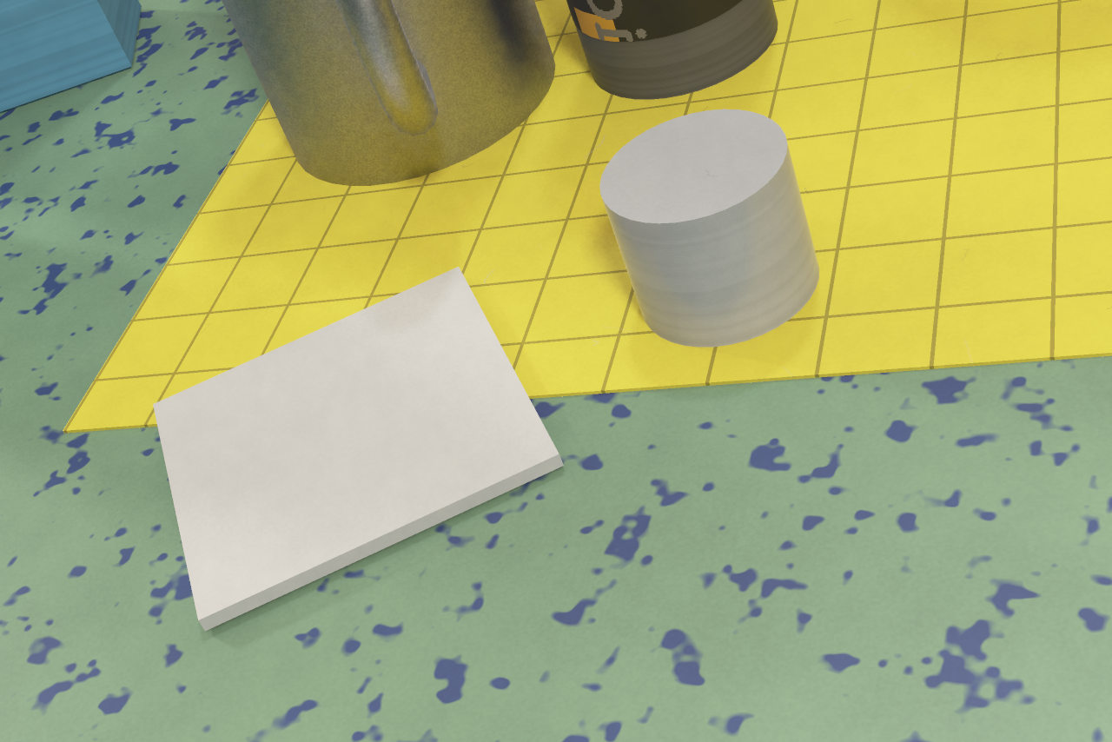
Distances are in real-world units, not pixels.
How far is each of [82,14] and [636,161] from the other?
0.727 ft

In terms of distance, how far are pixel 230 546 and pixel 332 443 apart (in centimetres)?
2.7

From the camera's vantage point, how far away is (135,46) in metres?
0.487

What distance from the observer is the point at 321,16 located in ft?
1.170

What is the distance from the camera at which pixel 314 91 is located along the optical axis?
14.62 inches

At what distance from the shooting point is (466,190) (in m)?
0.371

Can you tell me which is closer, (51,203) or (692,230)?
(692,230)

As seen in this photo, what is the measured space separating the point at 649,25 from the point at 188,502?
14.1cm

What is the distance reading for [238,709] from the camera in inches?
10.72

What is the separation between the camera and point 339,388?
0.324 meters

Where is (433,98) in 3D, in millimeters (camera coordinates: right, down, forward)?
(-25, -55, 345)

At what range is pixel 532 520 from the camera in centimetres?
28.5

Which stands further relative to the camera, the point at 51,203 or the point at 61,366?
the point at 51,203

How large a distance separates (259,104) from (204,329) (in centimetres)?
9.5

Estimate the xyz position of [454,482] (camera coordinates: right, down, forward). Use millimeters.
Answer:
(-17, 19, 293)

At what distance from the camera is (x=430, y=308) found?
33.5 cm

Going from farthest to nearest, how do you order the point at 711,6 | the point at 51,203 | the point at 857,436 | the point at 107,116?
1. the point at 107,116
2. the point at 51,203
3. the point at 711,6
4. the point at 857,436

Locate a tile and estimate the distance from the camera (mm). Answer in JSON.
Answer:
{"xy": [345, 445], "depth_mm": 310}
